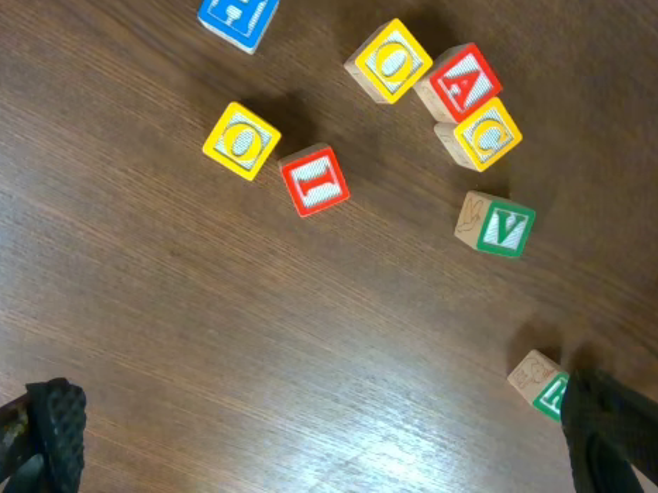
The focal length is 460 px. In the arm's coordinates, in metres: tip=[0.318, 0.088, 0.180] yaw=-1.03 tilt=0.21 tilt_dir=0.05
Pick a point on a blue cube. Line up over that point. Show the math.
Blue cube: at (238, 9)
Where the gripper would land: (277, 212)
Gap right in the image ≈ -0.018 m
Gap up in the image ≈ 0.105 m
Image right, in the arm's axes = (cos(yaw), sin(yaw)) = (cos(-1.03), sin(-1.03)) = (0.515, -0.857)
Image up, in the arm's axes = (-sin(yaw), cos(yaw)) = (0.857, 0.515)
Move = gap right × image right + gap up × image up = -0.018 × (0.515, -0.857) + 0.105 × (0.857, 0.515) = (0.081, 0.070) m
Target = tip + move = (0.318, 0.088) + (0.081, 0.070) = (0.399, 0.158) m
Distance to move = √(0.081² + 0.070²) = 0.107 m
Already lined up (within 0.02 m)? 0.107 ≥ 0.02, so no
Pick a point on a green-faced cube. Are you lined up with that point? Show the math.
Green-faced cube: at (495, 224)
Where the gripper would land: (277, 212)
Gap right in the image ≈ 0.125 m
Gap up in the image ≈ -0.002 m
Image right, in the arm's axes = (cos(yaw), sin(yaw)) = (cos(-1.03), sin(-1.03)) = (0.515, -0.857)
Image up, in the arm's axes = (-sin(yaw), cos(yaw)) = (0.857, 0.515)
Move = gap right × image right + gap up × image up = 0.125 × (0.515, -0.857) + (-0.002) × (0.857, 0.515) = (0.063, -0.108) m
Target = tip + move = (0.318, 0.088) + (0.063, -0.108) = (0.381, -0.020) m
Distance to move = √(0.063² + (-0.108)²) = 0.125 m
Lined up (within 0.02 m)? 0.125 ≥ 0.02, so no
